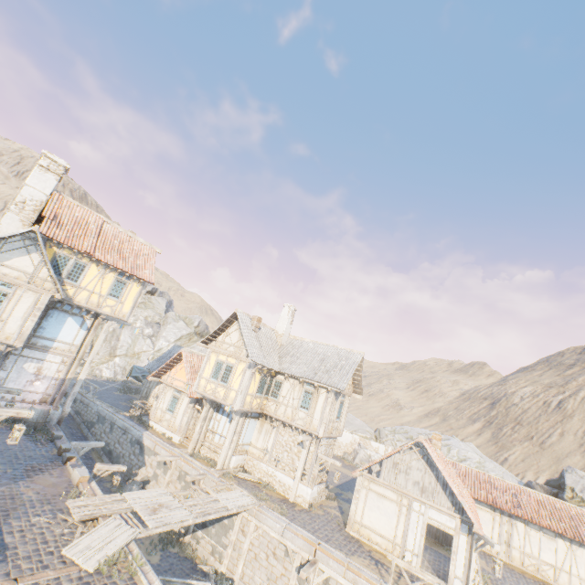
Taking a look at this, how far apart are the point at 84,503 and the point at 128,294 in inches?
482

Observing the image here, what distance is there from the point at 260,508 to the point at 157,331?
43.9m

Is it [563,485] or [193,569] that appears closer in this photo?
[193,569]

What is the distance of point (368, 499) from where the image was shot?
16.2 meters

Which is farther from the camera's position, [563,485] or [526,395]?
[526,395]

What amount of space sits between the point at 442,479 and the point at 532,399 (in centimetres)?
6517

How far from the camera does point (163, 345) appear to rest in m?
50.1

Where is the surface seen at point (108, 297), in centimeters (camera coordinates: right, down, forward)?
(-1186, 32, 1883)

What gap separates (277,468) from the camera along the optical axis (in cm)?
1914

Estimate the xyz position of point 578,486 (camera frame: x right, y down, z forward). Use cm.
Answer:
(2625, 1785, 2688)

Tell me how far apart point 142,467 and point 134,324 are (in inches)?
1469

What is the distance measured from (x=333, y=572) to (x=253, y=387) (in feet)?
32.2

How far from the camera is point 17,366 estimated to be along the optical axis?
1620 cm

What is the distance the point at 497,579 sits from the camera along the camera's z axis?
53.5ft

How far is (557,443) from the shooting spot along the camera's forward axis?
158 feet

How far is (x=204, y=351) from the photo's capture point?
4972 cm

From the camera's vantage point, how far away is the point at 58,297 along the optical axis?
1596 centimetres

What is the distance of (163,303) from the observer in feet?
197

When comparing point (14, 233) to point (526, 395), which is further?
point (526, 395)

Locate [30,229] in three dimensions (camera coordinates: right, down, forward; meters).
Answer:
(-13.53, -3.24, 15.12)

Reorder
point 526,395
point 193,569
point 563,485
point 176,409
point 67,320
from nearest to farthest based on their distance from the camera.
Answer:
1. point 193,569
2. point 67,320
3. point 176,409
4. point 563,485
5. point 526,395

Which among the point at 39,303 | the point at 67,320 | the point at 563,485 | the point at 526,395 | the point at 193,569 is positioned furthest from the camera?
the point at 526,395

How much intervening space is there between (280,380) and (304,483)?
21.1 feet
